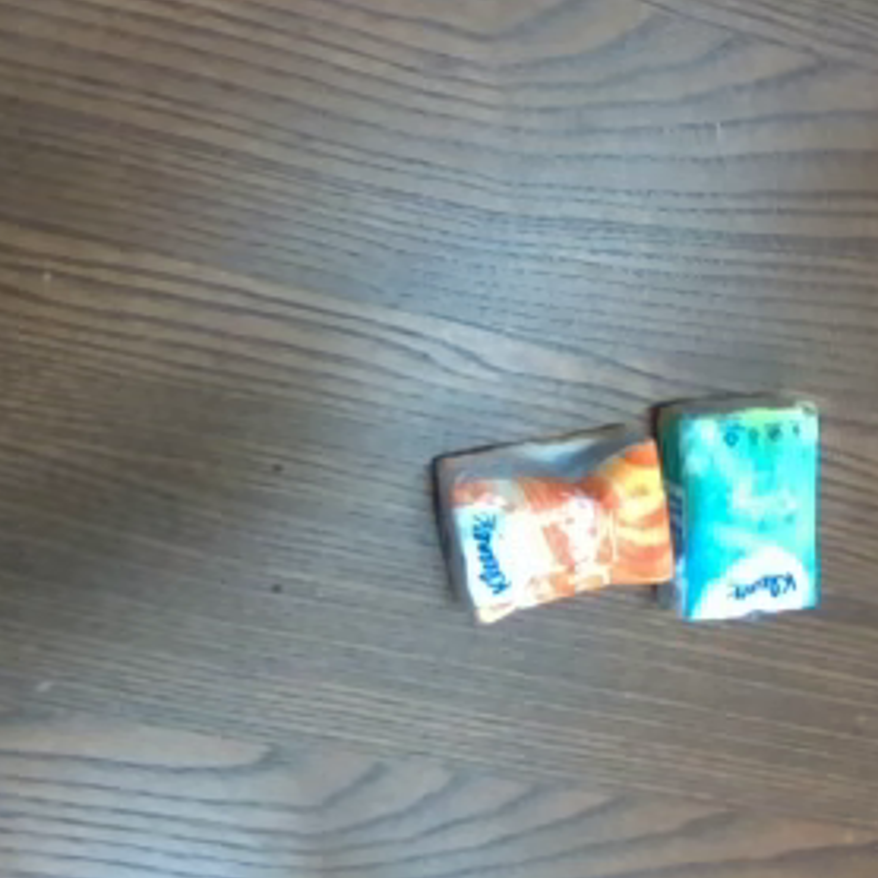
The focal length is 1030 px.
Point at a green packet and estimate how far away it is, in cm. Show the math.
Pixel: (734, 437)
Opposite edges: (737, 399), (737, 617)
Apparent size = 617 - 399 = 218 px
True size ≈ 7.6 cm
Distance = focal length * true size / apparent size = 1030 * 7.6 / 218 = 35.9 cm
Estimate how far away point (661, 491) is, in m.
0.351
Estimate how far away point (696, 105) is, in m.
0.362
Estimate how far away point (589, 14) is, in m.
0.353
